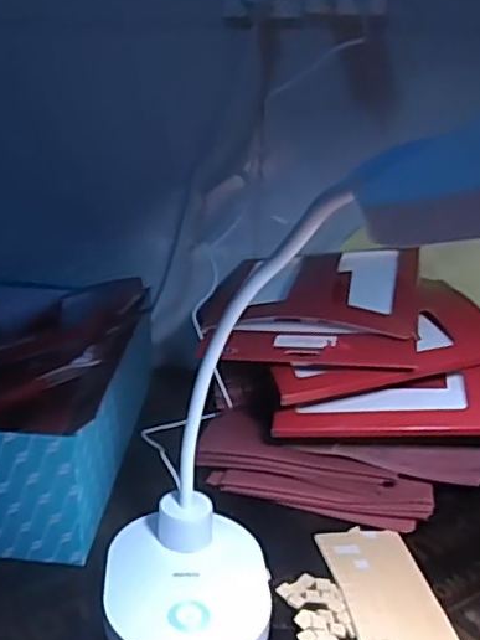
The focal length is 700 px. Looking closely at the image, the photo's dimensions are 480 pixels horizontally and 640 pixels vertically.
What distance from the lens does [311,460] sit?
659 mm

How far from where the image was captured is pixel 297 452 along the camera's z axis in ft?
2.179

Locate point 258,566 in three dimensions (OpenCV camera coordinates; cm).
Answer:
(1.4, 18.6, 52.1)

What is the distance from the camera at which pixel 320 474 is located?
648 millimetres

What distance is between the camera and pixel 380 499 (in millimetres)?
620

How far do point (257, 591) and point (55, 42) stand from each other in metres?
0.661

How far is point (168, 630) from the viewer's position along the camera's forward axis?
456mm

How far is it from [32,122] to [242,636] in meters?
0.648

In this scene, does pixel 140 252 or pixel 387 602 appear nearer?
pixel 387 602

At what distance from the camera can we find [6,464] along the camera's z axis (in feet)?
1.658

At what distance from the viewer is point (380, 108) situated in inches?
33.06

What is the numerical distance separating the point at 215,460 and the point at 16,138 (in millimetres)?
458

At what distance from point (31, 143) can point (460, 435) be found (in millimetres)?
589

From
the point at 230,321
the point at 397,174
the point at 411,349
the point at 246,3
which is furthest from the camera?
the point at 246,3

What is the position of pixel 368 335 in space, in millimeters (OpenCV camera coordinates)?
(115, 15, 647)

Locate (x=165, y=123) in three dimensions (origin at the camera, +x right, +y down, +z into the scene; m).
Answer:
(-0.094, -0.242, 0.897)

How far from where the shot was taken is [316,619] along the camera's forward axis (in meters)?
0.501

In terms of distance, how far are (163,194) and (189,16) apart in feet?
0.672

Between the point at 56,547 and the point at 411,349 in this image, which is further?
the point at 411,349

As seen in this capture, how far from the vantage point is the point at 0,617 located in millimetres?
483

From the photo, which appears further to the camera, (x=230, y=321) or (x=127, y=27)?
(x=127, y=27)

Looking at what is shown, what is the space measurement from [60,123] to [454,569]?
657mm

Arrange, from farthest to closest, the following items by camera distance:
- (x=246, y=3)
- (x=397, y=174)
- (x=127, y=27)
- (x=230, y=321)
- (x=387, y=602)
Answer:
1. (x=127, y=27)
2. (x=246, y=3)
3. (x=387, y=602)
4. (x=230, y=321)
5. (x=397, y=174)
